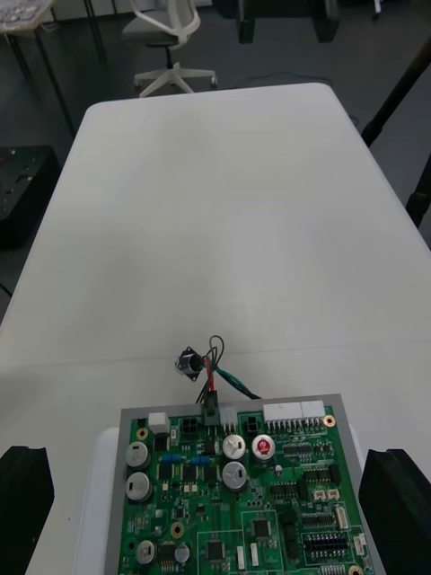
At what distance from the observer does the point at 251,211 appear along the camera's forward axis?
2.258ft

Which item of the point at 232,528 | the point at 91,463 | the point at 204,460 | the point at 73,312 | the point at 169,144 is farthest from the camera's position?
the point at 169,144

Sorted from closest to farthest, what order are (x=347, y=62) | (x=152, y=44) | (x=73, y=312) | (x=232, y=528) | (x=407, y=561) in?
(x=407, y=561) → (x=232, y=528) → (x=73, y=312) → (x=152, y=44) → (x=347, y=62)

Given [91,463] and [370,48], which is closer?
[91,463]

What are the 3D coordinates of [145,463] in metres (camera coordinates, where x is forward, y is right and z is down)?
(0.267, -0.049, 0.133)

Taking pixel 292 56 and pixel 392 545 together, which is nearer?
pixel 392 545

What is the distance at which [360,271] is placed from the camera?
0.576m

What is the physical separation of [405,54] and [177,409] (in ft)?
12.260

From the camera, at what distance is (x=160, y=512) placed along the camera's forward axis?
0.255 metres

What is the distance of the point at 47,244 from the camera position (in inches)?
26.56

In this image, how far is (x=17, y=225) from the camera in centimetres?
167.8

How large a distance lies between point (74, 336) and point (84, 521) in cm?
29.5

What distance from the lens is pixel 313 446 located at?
10.80 inches

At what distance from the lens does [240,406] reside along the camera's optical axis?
299mm

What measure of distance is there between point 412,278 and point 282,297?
212 mm

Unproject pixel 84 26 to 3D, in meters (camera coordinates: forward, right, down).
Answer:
(4.053, -1.459, -3.045)

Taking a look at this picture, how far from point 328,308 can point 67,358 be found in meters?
0.394

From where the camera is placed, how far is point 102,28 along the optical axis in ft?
12.967

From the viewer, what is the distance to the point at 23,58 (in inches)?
131.14

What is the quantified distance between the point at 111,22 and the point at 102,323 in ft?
15.854

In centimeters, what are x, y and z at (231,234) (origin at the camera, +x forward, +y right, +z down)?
(65.4, 3.8, -10.1)

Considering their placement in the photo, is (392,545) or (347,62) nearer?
(392,545)

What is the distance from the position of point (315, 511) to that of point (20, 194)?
6.155 ft
